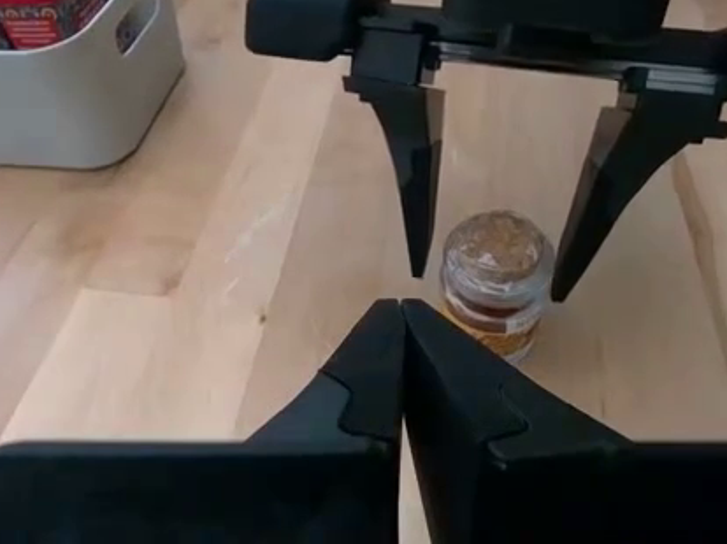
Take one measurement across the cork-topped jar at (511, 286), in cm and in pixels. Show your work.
Physical size ~ 4.0 cm
Opposite edges: (444, 258), (549, 303)
Apparent size = sqrt((549 - 444)**2 + (303 - 258)**2) = 114 px
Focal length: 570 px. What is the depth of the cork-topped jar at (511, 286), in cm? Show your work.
Depth = focal length * physical size / apparent size = 570 * 4.0 / 114 = 20.0 cm
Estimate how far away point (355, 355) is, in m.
0.078
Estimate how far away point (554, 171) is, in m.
0.295
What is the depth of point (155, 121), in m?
0.349
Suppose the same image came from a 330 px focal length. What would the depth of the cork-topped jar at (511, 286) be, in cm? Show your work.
Depth = focal length * physical size / apparent size = 330 * 4.0 / 114 = 11.6 cm
